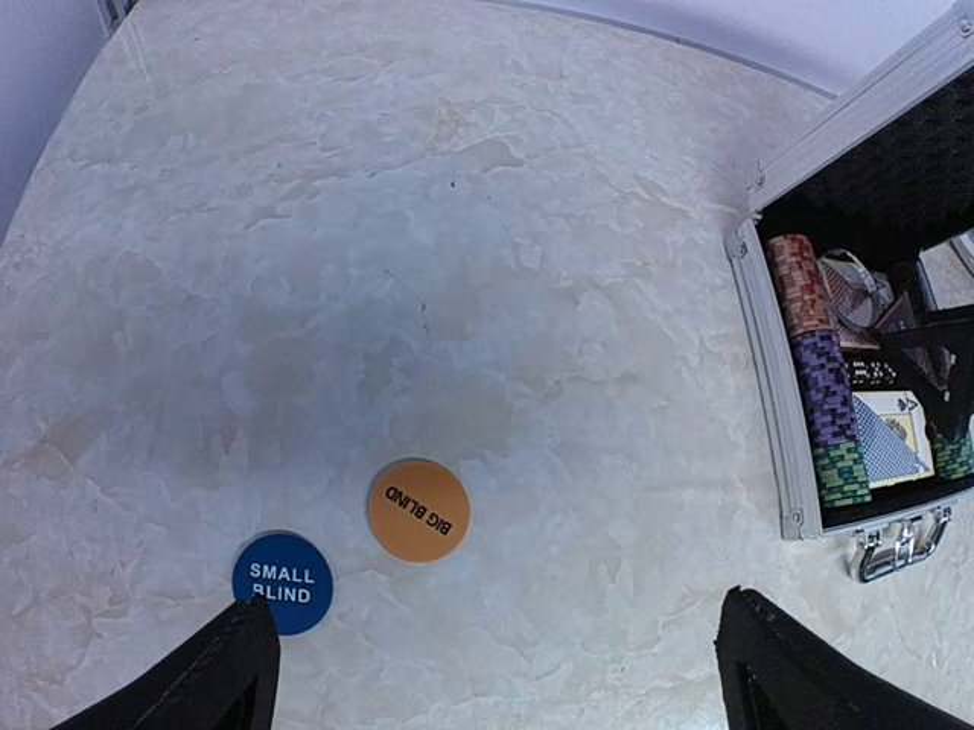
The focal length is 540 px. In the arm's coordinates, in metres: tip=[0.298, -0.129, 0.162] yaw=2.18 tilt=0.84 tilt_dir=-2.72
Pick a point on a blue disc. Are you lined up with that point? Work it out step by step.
Blue disc: at (282, 569)
Spot straight below the gripper: (427, 592)
Offset right in the image ≈ -0.069 m
Offset up in the image ≈ 0.008 m
Image right, in the arm's axes = (cos(yaw), sin(yaw)) = (cos(2.18), sin(2.18)) = (-0.572, 0.820)
Image up, in the arm's axes = (-sin(yaw), cos(yaw)) = (-0.820, -0.572)
Move = offset right · image right + offset up · image up = -0.069 · (-0.572, 0.820) + 0.008 · (-0.820, -0.572) = (0.033, -0.061) m
Goal = tip + move = (0.298, -0.129) + (0.033, -0.061) = (0.331, -0.190) m
Distance to move = √(0.033² + (-0.061)²) = 0.069 m
Lined up (within 0.02 m)? 0.069 ≥ 0.02, so no
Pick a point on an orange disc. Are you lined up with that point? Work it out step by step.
Orange disc: at (417, 502)
Spot straight below the gripper: (427, 592)
Offset right in the image ≈ -0.005 m
Offset up in the image ≈ 0.044 m
Image right, in the arm's axes = (cos(yaw), sin(yaw)) = (cos(2.18), sin(2.18)) = (-0.572, 0.820)
Image up, in the arm's axes = (-sin(yaw), cos(yaw)) = (-0.820, -0.572)
Move = offset right · image right + offset up · image up = -0.005 · (-0.572, 0.820) + 0.044 · (-0.820, -0.572) = (-0.033, -0.029) m
Goal = tip + move = (0.298, -0.129) + (-0.033, -0.029) = (0.265, -0.158) m
Distance to move = √((-0.033)² + (-0.029)²) = 0.044 m
Lined up (within 0.02 m)? 0.044 ≥ 0.02, so no
